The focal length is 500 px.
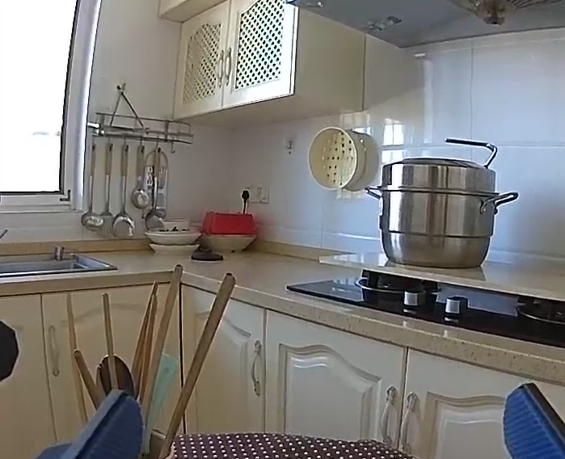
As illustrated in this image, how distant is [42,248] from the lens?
1705 millimetres

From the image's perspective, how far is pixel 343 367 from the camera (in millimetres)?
1001

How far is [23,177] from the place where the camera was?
5.813 ft

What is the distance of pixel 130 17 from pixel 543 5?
1.57 meters

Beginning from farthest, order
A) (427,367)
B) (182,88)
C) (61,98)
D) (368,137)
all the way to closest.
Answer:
(182,88) > (61,98) > (368,137) > (427,367)

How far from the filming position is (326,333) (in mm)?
1036

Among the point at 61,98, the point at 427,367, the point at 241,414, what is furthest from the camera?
the point at 61,98

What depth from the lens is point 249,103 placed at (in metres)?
1.68

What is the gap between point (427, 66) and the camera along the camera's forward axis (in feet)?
4.88

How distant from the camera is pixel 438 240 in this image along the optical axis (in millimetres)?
1087

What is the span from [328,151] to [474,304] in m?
0.92

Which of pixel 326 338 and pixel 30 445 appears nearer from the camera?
pixel 326 338

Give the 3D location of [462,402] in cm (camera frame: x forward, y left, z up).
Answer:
(78.6, -30.9, -29.8)

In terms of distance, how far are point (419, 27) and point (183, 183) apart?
3.907 ft

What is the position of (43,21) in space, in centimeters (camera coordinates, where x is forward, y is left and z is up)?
(175.3, 99.2, 85.6)

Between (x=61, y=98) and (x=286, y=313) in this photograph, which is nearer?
(x=286, y=313)

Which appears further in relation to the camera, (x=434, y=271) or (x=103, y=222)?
(x=103, y=222)

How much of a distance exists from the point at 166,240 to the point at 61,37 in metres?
0.97

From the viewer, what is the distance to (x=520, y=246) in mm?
1269

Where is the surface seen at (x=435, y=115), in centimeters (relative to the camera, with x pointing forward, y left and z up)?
(147.8, -47.1, 36.1)

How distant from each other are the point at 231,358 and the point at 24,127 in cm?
124.4

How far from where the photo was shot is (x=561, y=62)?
1148 mm

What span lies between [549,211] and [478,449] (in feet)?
2.38
